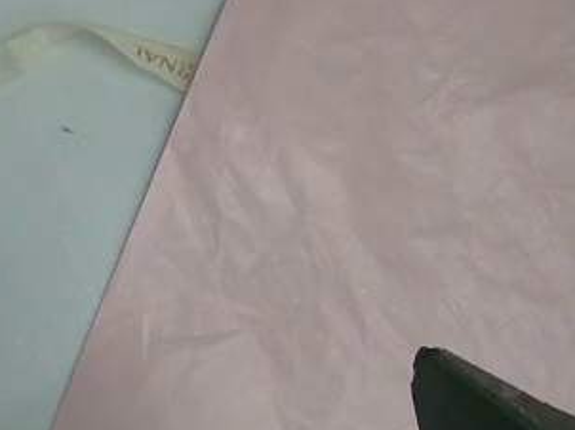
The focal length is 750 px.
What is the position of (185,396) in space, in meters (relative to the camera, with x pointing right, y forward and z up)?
(-0.055, 0.395, -0.098)

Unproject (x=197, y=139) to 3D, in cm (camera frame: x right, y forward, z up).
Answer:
(-5.0, 40.9, 4.0)

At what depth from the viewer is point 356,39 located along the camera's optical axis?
0.434 metres

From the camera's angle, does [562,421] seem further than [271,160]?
No

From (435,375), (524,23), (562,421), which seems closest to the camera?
(562,421)

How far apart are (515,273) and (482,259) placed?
0.021 m

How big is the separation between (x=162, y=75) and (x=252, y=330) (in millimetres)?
147

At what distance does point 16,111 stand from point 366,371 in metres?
0.238

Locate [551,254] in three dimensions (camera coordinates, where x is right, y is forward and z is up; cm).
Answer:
(15.0, 44.8, -2.3)

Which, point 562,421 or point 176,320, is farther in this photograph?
point 176,320

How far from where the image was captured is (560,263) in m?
0.449

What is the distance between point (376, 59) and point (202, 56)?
0.097 m

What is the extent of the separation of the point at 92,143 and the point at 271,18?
0.396ft

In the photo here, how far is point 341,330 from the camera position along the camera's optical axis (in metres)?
0.417

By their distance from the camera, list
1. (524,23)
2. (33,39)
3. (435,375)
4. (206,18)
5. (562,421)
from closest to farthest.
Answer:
(562,421) → (435,375) → (33,39) → (206,18) → (524,23)

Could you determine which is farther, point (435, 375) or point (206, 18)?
point (206, 18)

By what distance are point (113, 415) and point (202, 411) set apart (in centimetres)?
4.8

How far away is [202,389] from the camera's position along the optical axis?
39.7 centimetres

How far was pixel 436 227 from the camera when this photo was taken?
1.427ft

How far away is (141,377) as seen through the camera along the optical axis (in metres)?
0.391

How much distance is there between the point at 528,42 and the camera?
456 millimetres

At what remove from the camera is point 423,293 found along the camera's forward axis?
430mm

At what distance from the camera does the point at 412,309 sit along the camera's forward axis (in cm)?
42.7
